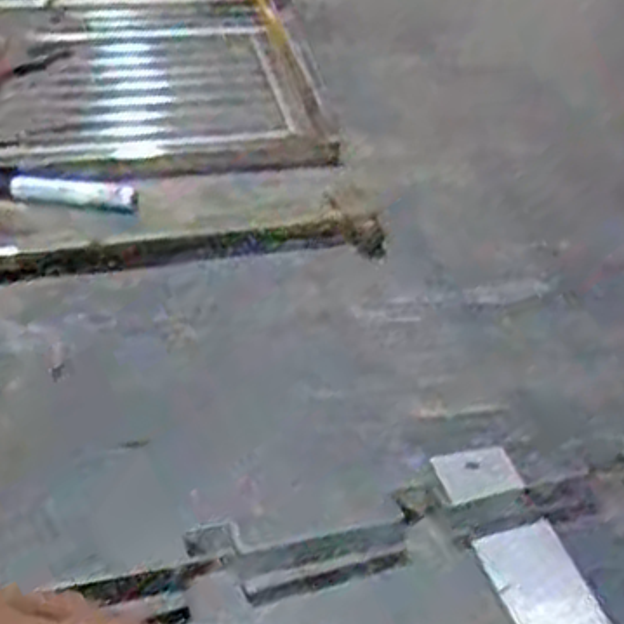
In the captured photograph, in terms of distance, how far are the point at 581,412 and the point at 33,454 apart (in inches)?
12.06

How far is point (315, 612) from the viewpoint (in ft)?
1.861

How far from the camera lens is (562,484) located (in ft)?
2.113

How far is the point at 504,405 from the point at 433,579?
15.0 cm

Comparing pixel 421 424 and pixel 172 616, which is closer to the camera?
pixel 172 616

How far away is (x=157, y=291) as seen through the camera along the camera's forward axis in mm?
843

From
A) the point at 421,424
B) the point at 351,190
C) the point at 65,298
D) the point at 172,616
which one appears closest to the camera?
the point at 172,616

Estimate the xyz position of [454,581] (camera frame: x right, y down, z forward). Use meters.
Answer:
(0.068, 0.129, 0.582)

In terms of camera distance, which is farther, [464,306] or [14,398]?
[464,306]

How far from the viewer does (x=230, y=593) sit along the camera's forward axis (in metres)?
0.580

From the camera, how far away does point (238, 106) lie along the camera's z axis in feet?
3.697

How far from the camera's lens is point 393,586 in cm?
57.8

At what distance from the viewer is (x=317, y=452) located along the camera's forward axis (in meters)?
0.702

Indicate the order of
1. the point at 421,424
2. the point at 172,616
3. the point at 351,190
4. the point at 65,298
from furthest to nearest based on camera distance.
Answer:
the point at 351,190, the point at 65,298, the point at 421,424, the point at 172,616

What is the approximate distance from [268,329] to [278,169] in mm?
208

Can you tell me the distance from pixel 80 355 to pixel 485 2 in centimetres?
78.7

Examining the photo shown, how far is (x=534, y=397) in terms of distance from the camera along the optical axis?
70.0 cm

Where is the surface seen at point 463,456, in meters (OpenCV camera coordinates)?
(0.083, 0.080, 0.674)

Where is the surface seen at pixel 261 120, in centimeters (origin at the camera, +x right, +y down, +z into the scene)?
(-4.2, -16.5, 108.7)

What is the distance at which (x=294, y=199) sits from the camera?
953 mm

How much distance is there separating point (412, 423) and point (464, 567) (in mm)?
137

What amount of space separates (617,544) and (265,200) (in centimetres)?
44.2
